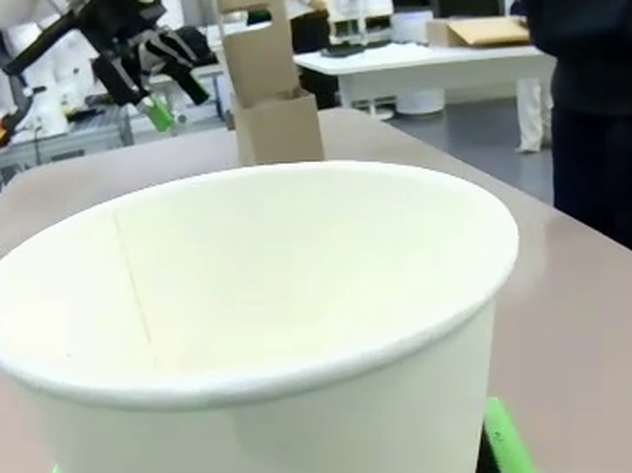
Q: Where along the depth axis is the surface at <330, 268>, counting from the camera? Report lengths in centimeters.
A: ~14.1 centimeters.
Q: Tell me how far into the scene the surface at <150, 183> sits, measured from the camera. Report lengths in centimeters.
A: ~81.2 centimeters.
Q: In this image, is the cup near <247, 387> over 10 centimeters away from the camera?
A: Nope.
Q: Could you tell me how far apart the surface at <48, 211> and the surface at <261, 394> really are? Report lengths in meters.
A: ~0.770 meters.
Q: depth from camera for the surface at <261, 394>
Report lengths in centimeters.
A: ~6.7 centimeters.
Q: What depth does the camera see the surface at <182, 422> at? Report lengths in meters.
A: ~0.068 meters.
